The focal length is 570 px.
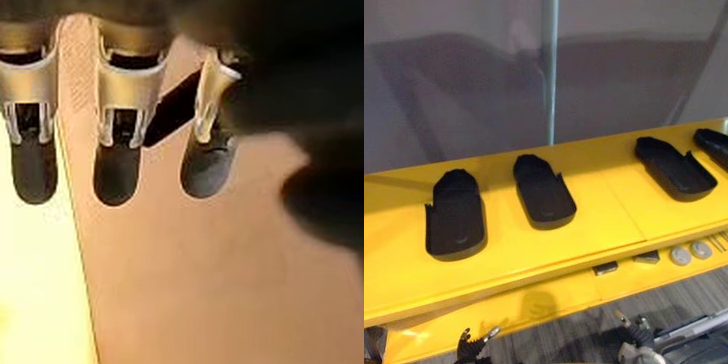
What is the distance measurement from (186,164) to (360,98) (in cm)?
10.1

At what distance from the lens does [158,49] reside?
11.9 centimetres

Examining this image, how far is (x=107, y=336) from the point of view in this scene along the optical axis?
0.465m

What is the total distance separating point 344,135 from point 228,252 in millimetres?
310

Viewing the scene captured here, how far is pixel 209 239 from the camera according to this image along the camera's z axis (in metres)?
0.386

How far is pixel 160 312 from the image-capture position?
16.48 inches

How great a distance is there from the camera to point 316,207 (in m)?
0.073

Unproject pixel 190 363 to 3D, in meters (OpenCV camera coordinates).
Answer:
(0.008, 0.124, 0.387)

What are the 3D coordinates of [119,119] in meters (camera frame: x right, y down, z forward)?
(-0.016, -0.016, 0.151)

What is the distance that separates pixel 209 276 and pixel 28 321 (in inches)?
6.19

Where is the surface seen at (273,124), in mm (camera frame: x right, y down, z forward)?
(10, -6, 72)

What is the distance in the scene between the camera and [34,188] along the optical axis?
17.7 centimetres

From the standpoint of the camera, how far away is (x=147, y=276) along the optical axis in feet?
1.427

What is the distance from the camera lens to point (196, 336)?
0.387 metres

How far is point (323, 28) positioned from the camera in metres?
0.064

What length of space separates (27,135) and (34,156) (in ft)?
0.033
